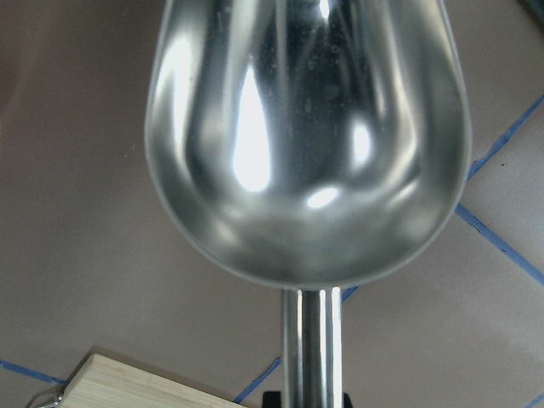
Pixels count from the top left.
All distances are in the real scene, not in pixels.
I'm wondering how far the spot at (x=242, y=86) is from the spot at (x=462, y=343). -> 18.8 inches
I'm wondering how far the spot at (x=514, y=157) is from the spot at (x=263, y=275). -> 13.8 inches
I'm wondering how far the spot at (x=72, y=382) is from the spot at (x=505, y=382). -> 21.7 inches
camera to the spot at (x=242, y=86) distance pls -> 5.7 inches
